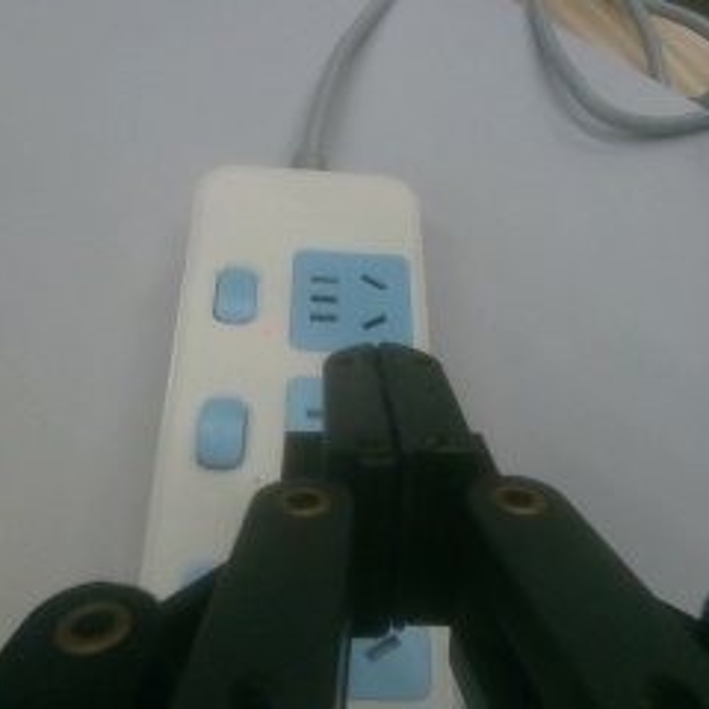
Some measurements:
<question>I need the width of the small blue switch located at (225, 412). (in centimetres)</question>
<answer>About 1.2 centimeters.</answer>
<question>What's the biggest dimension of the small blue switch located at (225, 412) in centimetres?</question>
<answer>About 1.8 centimeters.</answer>
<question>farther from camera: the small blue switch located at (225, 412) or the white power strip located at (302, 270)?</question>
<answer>The white power strip.</answer>
